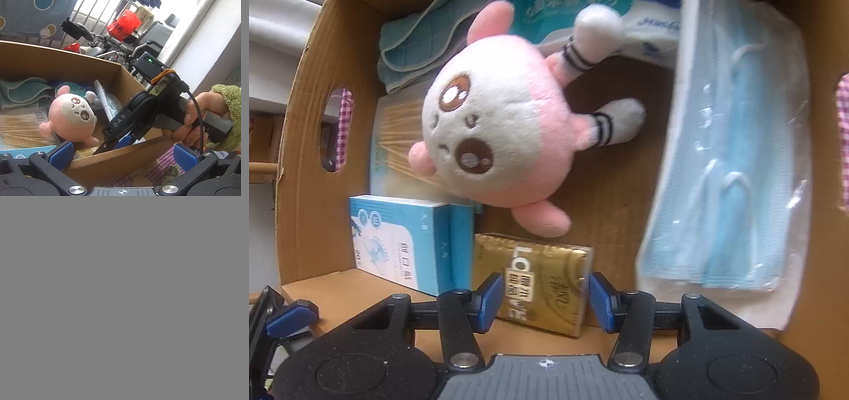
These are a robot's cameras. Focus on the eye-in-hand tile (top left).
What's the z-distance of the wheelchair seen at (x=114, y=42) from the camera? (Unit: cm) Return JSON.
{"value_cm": 133.4}
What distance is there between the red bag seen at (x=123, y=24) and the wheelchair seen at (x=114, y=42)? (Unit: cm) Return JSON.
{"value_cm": 19.1}
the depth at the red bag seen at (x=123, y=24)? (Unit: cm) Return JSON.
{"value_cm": 132.6}
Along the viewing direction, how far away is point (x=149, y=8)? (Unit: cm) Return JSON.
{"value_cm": 190.6}
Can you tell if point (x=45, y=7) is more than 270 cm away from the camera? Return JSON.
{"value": false}
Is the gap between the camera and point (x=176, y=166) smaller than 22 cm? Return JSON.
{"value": false}
